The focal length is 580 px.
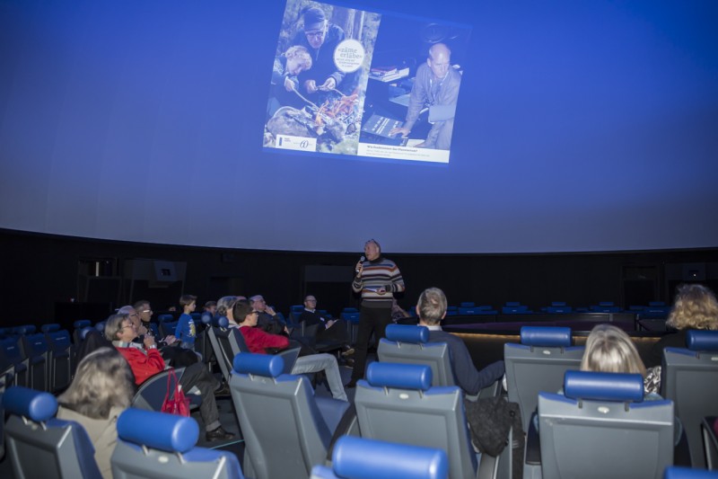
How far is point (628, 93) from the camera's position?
11.7 metres

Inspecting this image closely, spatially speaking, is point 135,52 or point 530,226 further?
point 530,226

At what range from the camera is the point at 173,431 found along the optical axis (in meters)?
1.73

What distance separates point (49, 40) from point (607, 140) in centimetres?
1047

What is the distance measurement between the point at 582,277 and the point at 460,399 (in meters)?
12.7

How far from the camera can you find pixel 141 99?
32.5ft

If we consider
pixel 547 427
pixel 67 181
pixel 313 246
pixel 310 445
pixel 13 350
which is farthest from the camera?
pixel 313 246

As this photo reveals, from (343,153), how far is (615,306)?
22.7 feet

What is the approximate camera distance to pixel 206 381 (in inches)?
184

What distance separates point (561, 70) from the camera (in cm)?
1159

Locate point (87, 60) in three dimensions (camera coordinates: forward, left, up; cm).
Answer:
(890, 417, 274)

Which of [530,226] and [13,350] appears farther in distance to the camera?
[530,226]

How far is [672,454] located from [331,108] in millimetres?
9378

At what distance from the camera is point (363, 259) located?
624cm

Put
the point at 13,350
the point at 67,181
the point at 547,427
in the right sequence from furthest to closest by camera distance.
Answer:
1. the point at 67,181
2. the point at 13,350
3. the point at 547,427

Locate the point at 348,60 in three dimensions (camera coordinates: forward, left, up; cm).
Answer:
(1068, 19, 329)

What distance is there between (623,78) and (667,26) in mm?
1174

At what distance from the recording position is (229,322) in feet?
19.3

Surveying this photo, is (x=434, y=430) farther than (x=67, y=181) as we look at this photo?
No

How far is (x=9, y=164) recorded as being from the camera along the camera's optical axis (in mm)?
8164

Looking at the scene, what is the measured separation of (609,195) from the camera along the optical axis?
12719 millimetres

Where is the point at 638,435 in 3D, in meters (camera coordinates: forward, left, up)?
(2.23, -1.08, -0.75)

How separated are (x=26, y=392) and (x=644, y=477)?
7.91 ft
